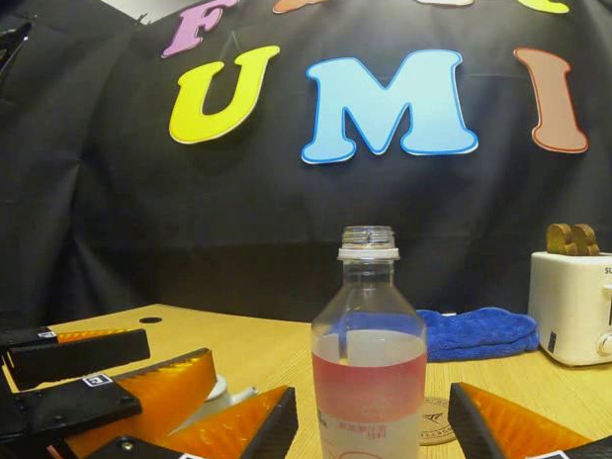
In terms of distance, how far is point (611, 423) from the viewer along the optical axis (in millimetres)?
116

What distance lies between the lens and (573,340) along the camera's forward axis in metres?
0.25

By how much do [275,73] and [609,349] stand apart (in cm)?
90.7

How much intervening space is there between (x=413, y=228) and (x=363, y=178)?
15.0cm

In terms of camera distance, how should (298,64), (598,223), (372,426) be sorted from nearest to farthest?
1. (372,426)
2. (598,223)
3. (298,64)

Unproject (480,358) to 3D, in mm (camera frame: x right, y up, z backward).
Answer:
(231, -200, -350)

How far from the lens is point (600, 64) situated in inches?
15.83

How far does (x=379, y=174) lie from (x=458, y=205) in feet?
0.55

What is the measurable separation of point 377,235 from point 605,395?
31.3cm

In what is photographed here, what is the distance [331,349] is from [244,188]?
2.072 ft

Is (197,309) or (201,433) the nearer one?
(201,433)

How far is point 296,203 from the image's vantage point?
0.67 m

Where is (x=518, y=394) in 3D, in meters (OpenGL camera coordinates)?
(0.210, -0.192, -0.228)

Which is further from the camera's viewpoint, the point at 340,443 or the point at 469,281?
the point at 469,281

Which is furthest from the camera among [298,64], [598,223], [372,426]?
[298,64]

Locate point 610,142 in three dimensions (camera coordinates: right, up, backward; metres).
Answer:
(0.615, 0.237, -0.408)

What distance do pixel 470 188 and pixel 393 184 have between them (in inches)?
5.91

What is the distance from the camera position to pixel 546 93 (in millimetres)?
476

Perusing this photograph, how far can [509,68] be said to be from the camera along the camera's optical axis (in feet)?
1.68

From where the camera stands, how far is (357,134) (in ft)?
2.05

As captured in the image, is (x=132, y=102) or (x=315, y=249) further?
(x=132, y=102)

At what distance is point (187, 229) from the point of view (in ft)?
2.52

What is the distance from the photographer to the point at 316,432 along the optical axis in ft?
0.73
